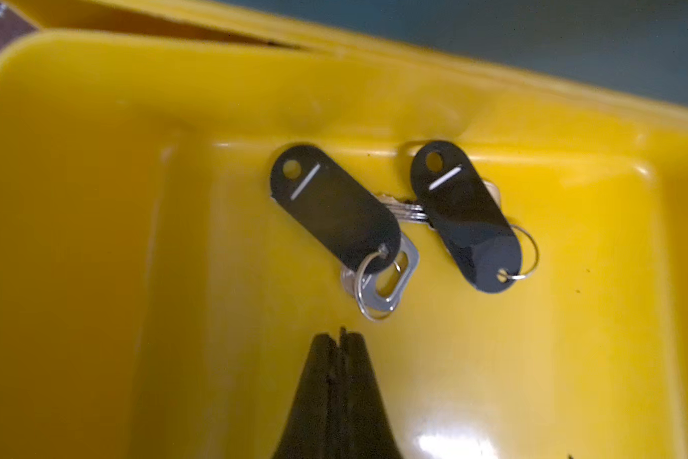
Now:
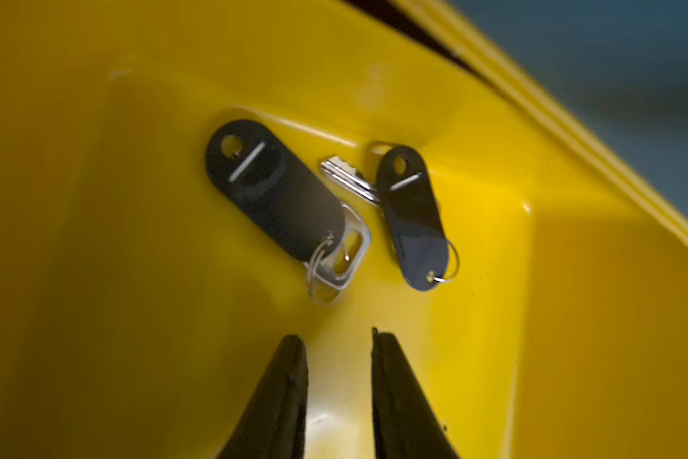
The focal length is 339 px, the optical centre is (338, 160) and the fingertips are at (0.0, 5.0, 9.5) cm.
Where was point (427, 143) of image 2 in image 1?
[463, 132]
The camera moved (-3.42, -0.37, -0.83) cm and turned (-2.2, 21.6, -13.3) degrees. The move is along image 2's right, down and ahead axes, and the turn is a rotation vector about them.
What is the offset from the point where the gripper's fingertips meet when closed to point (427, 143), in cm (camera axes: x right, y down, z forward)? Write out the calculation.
Match in image 1: (463, 132)
Lens distortion: small
Without the rotation = (463, 132) rotated by (2.2, -21.6, 13.3) degrees = (335, 134)
Shift in x = 335 - 427 = -92 px
Pixels from centre = 335 - 338 = -3 px
Depth = (focal length * move right - pixels from centre * move ahead) / shift = (339 * (-3.42) - (-3) * (-0.83)) / (-92) = (-1159.38 - 2.49) / (-92) = -1161.87 / (-92) = 12.6 cm
Right of the camera = (x - centre x) * depth / focal length = (427 - 338) * 12.6 / 339 = 3.3 cm
Down from the camera = (y - centre y) * depth / focal length = (143 - 160) * 12.6 / 339 = -0.6 cm
From the fingertips = (right, down, depth) - fingertips = (3.3, -0.6, 12.6) - (0.0, 5.0, 9.5) = (3.3, -5.6, 3.1) cm
Between the fingers? no
